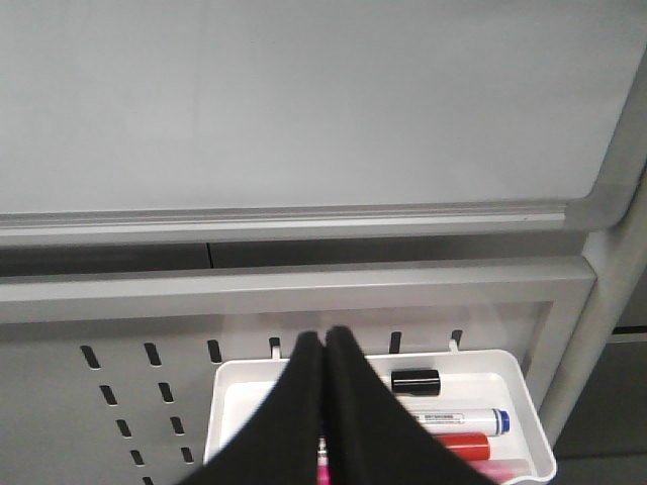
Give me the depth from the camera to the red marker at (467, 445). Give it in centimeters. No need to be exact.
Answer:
around 30 cm
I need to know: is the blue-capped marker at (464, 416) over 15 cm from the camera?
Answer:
yes
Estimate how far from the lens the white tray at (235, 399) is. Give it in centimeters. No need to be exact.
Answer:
around 32 cm
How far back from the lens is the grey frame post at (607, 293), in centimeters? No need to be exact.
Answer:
around 29 cm
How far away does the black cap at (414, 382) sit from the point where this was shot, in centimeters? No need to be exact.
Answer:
around 33 cm
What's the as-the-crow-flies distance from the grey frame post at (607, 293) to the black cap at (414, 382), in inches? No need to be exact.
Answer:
around 5 in
